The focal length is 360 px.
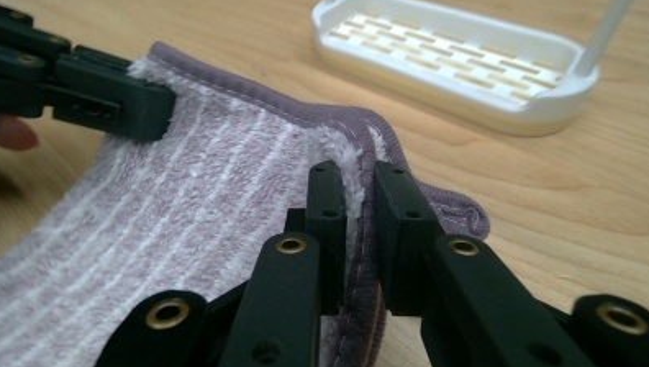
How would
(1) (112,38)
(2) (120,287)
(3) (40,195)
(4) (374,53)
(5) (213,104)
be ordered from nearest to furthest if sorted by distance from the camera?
(2) (120,287) → (5) (213,104) → (3) (40,195) → (4) (374,53) → (1) (112,38)

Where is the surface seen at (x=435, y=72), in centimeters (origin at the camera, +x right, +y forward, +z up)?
(6.2, 19.9, 6.2)

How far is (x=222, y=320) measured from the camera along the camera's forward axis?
59 mm

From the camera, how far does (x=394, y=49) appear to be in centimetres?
22.0

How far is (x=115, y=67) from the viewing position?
145 mm

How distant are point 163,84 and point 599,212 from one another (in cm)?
19.5

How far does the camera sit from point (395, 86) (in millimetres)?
209

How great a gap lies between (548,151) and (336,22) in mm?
154

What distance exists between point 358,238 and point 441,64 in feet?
0.505

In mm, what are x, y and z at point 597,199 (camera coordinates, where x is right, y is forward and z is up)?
(121, 157, -7)

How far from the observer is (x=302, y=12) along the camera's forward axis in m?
0.288

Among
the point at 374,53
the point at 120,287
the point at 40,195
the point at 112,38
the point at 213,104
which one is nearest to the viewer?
the point at 120,287

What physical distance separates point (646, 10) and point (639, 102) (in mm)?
125

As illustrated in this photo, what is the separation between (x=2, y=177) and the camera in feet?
0.620

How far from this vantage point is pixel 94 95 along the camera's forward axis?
13.7 cm

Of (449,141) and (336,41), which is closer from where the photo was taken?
(449,141)

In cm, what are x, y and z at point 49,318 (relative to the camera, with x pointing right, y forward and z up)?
(-9.3, 12.1, -4.6)

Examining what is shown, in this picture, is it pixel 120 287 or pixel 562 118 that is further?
pixel 562 118

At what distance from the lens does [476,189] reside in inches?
6.46

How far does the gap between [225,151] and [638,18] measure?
1.013 ft

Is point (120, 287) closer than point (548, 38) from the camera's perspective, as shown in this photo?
Yes

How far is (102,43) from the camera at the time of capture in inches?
10.90

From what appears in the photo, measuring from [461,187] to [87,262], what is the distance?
0.526 feet
